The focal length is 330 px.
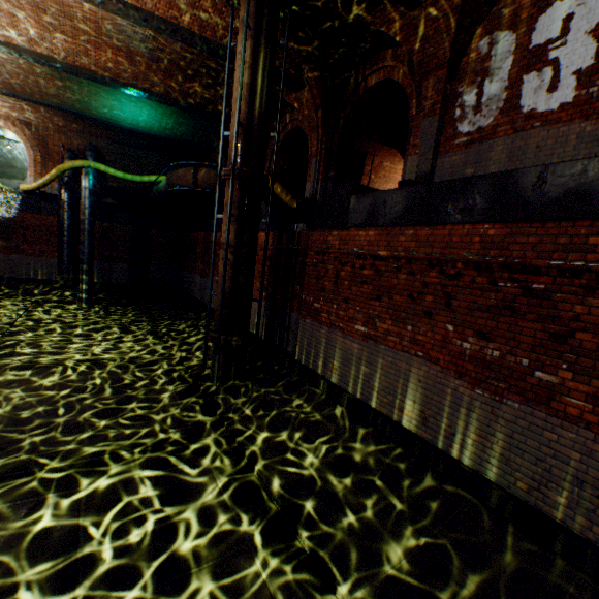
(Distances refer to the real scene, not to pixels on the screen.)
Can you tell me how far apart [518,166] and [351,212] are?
10.9 feet

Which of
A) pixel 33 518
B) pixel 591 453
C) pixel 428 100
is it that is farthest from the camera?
pixel 428 100

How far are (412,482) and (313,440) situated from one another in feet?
6.25

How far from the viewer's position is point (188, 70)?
39.8ft

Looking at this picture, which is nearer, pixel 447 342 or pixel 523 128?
pixel 447 342

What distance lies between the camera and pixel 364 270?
6965mm

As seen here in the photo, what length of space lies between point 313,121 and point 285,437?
35.5 ft

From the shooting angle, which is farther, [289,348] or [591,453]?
[289,348]

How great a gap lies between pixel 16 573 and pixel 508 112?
1062cm

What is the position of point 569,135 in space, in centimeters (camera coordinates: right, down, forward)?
(475, -287, 592)

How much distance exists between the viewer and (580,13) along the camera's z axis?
5.87 m

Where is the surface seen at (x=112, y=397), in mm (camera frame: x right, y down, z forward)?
(-4612, 2407, 8033)

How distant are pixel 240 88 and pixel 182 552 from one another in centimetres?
894

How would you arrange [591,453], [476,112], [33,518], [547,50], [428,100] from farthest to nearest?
1. [428,100]
2. [476,112]
3. [547,50]
4. [33,518]
5. [591,453]

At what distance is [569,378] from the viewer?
392 cm

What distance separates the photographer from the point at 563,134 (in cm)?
600

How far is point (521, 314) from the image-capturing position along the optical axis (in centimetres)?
439

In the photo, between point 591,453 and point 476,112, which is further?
point 476,112

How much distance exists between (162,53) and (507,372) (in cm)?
1361

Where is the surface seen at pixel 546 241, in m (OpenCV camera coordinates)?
(3.09, -0.72, 4.18)

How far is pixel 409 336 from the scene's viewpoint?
19.4 feet

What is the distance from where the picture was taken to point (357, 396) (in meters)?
6.97

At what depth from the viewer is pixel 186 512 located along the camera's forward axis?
15.6 ft
